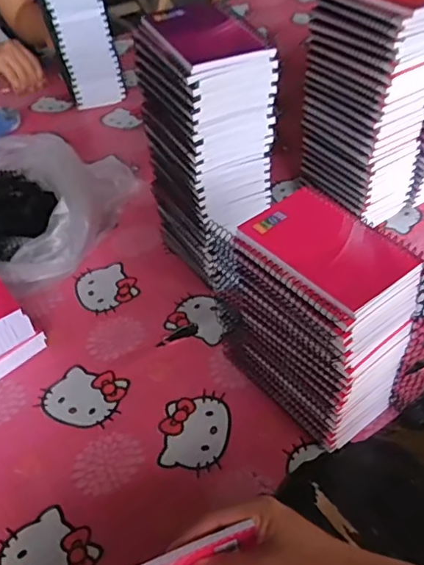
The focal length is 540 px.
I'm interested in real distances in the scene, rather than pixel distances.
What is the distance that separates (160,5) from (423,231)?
7.480ft

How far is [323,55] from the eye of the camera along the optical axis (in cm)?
65.3

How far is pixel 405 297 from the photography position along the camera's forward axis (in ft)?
1.376

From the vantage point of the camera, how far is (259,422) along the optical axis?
1.771ft

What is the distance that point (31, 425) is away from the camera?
565 mm

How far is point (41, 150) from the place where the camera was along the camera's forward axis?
0.784m

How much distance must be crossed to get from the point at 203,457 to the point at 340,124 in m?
0.437

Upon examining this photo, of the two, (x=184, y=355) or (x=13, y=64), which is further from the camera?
(x=13, y=64)

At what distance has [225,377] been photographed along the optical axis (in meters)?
0.585

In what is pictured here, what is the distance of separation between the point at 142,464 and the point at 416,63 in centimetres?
54.1

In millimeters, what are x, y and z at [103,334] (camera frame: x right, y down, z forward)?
(-128, 64, 648)

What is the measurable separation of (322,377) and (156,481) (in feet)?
0.634

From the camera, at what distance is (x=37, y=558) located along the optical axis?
0.464 m

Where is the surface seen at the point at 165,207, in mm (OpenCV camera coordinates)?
(-57, -93, 693)

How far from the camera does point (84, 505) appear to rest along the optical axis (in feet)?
1.625

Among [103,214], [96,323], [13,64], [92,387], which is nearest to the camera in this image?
[92,387]

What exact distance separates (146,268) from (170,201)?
0.103 metres

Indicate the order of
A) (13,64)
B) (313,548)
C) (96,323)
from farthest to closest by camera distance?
(13,64), (96,323), (313,548)

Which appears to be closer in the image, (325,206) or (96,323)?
(325,206)

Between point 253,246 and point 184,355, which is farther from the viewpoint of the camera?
point 184,355

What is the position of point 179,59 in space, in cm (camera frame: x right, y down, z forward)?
(-2.7, -19.3, 49.1)

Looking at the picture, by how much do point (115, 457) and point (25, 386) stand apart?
14.5cm

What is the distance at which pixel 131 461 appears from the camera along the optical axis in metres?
0.523
